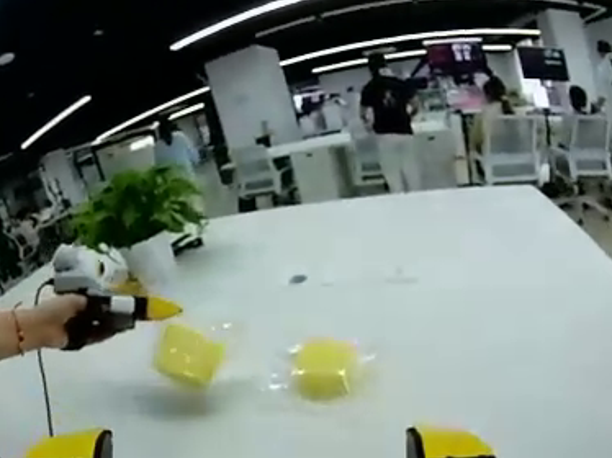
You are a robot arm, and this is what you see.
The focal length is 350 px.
The width of the square yellow block is 3.6 inches.
In camera coordinates, the potted plant has a depth of 34.2 inches.
From the lens, the square yellow block is about 18.3 inches away.
